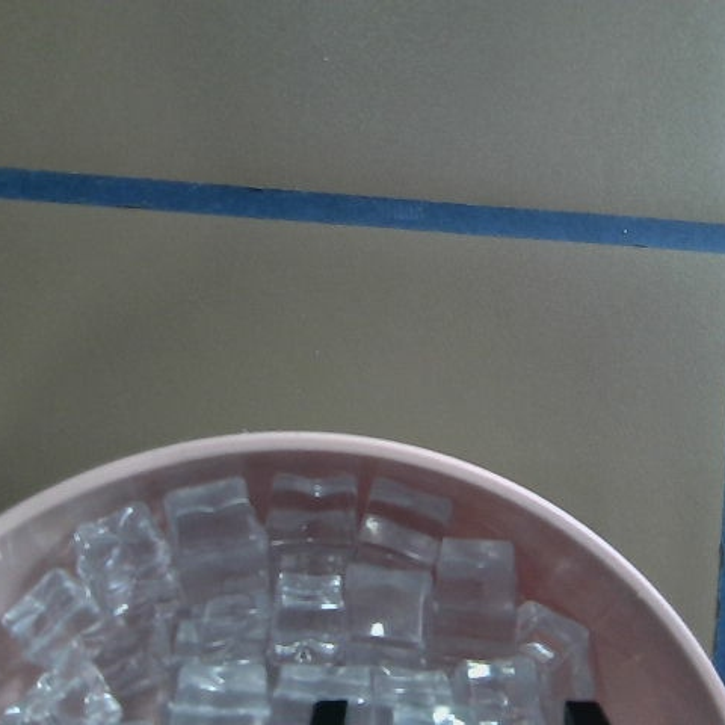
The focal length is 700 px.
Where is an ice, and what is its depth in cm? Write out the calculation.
Pixel: (476, 582)
Edges: (473, 657), (477, 539)
Span in the image = √((477 − 473)² + (657 − 539)²) = 118 px
True span ≈ 3.1 cm
Distance = focal length × true span ÷ span in the image = 700 × 3.1 ÷ 118 = 18.4 cm
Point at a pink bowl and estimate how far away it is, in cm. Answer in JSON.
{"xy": [657, 678], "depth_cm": 16.3}
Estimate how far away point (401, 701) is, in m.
0.177
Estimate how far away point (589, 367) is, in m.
0.240
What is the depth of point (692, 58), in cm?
24.1
